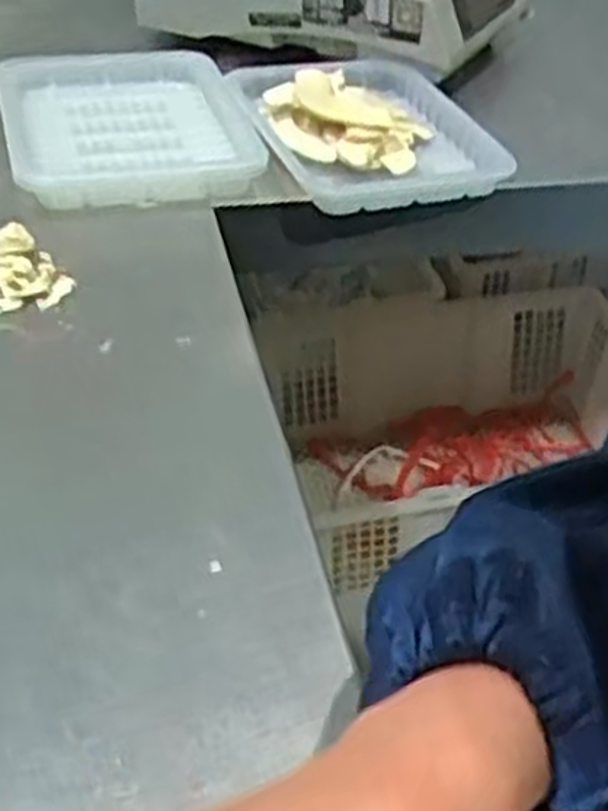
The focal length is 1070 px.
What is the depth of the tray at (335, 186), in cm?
67.5
